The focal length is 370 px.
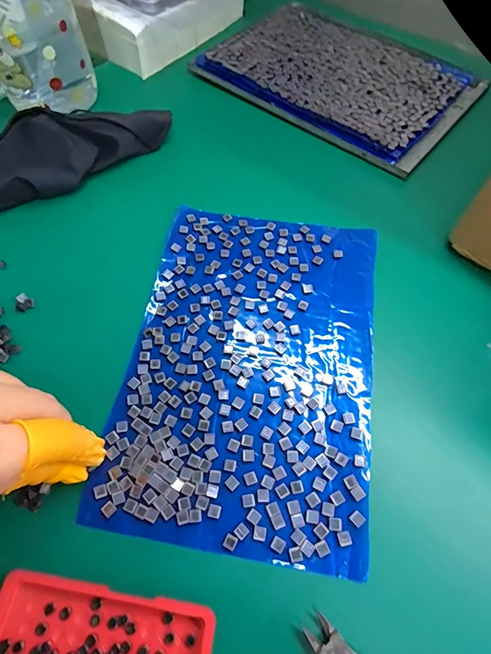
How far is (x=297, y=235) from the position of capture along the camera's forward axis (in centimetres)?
28.4

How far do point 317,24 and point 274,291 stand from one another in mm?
351

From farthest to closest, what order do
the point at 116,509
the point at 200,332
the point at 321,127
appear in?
the point at 321,127, the point at 200,332, the point at 116,509

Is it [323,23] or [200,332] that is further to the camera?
[323,23]

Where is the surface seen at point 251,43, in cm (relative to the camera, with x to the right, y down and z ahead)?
(0.5, -29.6, 39.9)

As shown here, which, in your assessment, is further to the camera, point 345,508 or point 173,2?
point 173,2

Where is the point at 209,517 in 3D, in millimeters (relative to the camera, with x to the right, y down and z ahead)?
(-19, 99, 190)

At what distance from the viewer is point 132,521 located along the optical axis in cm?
18.9

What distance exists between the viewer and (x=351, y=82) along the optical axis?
0.372m

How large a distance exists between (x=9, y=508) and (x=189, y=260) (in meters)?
0.186

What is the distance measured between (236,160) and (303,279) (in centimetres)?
21.1

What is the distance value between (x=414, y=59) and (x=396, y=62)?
0.021m

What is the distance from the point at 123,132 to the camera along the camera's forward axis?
301 millimetres

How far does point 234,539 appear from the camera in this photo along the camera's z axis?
18.6 cm

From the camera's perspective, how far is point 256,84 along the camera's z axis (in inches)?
14.49

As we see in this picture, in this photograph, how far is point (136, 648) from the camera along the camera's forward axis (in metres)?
0.163

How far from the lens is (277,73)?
376 mm

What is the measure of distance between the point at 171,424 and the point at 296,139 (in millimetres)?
328

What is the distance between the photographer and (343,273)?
0.270 m

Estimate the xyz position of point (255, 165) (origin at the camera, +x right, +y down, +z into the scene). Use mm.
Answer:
(10, -176, 413)

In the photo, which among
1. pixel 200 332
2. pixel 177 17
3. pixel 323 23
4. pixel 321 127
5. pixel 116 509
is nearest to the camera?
pixel 116 509

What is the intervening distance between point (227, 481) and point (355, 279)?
0.161 metres

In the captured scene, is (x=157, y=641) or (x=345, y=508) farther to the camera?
(x=345, y=508)
